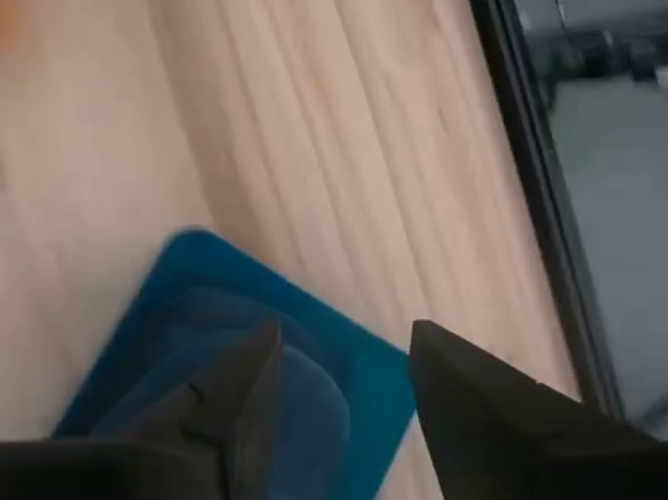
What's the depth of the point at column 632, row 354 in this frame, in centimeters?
Depth: 186.1 centimeters.
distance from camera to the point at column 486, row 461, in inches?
I'd estimate 2.9 inches.
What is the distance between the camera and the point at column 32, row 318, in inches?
Around 11.1 inches.
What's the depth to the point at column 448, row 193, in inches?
Depth: 16.5 inches.
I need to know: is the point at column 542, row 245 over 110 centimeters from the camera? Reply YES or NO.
NO
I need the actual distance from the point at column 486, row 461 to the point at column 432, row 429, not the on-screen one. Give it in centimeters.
Straight line: 2.0 centimeters.
